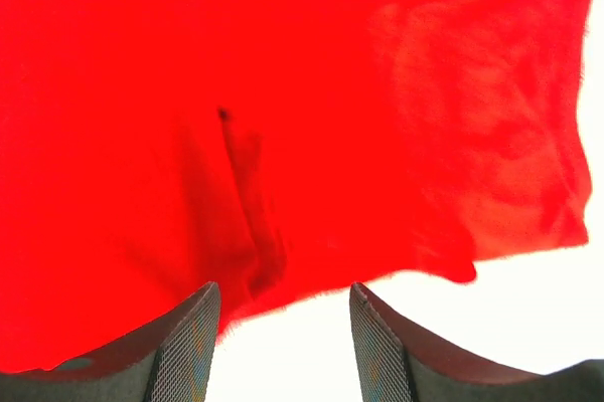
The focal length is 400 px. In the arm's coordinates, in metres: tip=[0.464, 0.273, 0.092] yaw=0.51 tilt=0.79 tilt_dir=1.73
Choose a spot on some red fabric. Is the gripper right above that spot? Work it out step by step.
Red fabric: at (391, 135)
Going straight down, the gripper lands at: (243, 259)
Offset right in the picture ≈ 0.086 m
Offset up in the picture ≈ 0.069 m
Picture right, in the arm's axes = (cos(yaw), sin(yaw)) = (cos(0.51), sin(0.51)) = (0.873, 0.488)
Picture up, in the arm's axes = (-sin(yaw), cos(yaw)) = (-0.488, 0.873)
Move = offset right · picture right + offset up · picture up = 0.086 · (0.873, 0.488) + 0.069 · (-0.488, 0.873) = (0.041, 0.102) m
New position = tip + move = (0.464, 0.273) + (0.041, 0.102) = (0.505, 0.375) m
Length of the move = √(0.041² + 0.102²) = 0.110 m
Lined up (within 0.02 m)? 0.110 ≥ 0.02, so no
